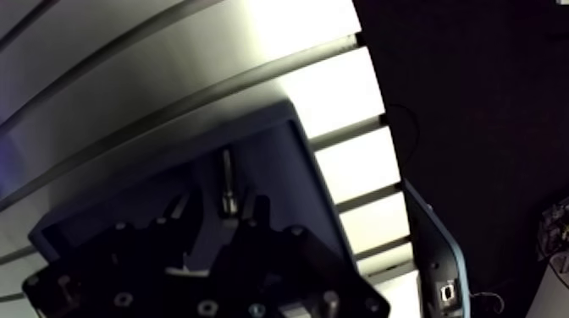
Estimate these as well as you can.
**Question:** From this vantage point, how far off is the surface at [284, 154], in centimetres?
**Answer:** Measured from the camera, the surface at [284, 154] is 18.6 cm away.

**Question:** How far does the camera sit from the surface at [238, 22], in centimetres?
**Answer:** The surface at [238, 22] sits 15.6 cm from the camera.

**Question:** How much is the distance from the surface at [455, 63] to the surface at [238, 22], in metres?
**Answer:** The Euclidean distance from the surface at [455, 63] to the surface at [238, 22] measures 1.223 m.

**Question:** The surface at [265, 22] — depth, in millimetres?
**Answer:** The estimated depth of the surface at [265, 22] from the camera is 157 mm.

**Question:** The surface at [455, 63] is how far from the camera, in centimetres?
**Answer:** From the lens, the surface at [455, 63] is about 109.4 cm away.

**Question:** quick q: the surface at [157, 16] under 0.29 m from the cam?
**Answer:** Yes.

